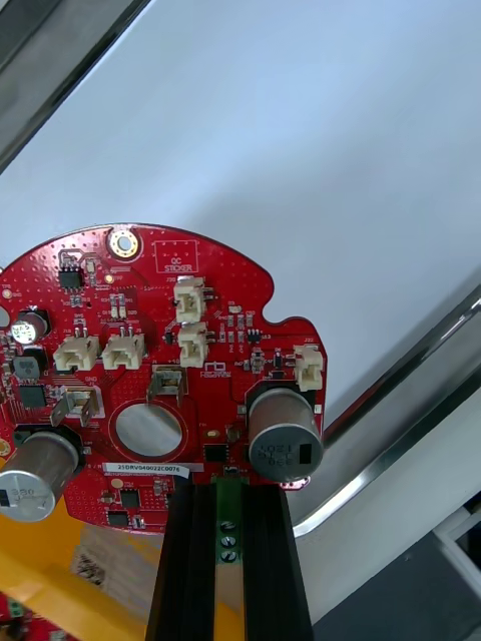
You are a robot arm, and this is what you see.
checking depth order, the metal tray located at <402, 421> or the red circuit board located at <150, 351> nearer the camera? The red circuit board, by the look of it.
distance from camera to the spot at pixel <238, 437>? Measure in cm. That's 10.4 cm.
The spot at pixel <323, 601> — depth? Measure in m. Its depth is about 0.273 m.
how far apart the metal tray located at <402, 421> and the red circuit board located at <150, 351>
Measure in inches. Roughly 6.4 in in a straight line.
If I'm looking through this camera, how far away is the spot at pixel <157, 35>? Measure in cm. Roughly 16.4 cm from the viewpoint.
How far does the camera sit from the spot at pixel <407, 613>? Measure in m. Somewhere near 0.286 m.
